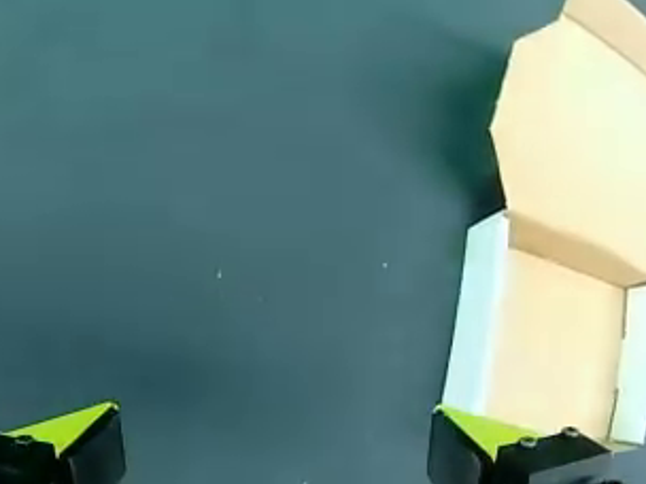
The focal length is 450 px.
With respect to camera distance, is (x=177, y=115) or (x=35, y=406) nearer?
(x=35, y=406)

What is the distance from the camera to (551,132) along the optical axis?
9.93 inches

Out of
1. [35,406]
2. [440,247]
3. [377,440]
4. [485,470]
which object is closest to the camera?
[485,470]

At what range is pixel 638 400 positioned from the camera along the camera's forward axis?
29.2 cm

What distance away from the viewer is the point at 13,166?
0.741 feet

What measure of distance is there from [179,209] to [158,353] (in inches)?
3.33

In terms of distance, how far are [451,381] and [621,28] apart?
273 mm

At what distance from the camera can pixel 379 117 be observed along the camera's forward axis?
11.75 inches

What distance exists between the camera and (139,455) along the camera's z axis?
220 millimetres

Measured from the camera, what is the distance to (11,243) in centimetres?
21.9

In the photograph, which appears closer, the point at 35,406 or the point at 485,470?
the point at 485,470

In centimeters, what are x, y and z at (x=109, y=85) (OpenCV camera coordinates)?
(-13.4, -10.1, 25.1)

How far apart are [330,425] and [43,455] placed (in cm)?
20.4

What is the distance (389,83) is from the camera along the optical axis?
12.08 inches

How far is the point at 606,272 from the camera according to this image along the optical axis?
0.32 meters

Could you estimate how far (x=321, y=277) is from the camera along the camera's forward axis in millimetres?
268

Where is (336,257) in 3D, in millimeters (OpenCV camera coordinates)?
(8, 10, 272)

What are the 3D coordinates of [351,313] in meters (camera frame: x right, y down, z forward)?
(0.018, 0.043, 0.269)

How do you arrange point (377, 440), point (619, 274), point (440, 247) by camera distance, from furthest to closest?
point (619, 274), point (440, 247), point (377, 440)

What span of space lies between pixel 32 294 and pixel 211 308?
107 millimetres

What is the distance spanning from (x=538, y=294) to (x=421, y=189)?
0.398ft

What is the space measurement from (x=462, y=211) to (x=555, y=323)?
118mm

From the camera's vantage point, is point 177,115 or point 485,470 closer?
point 485,470
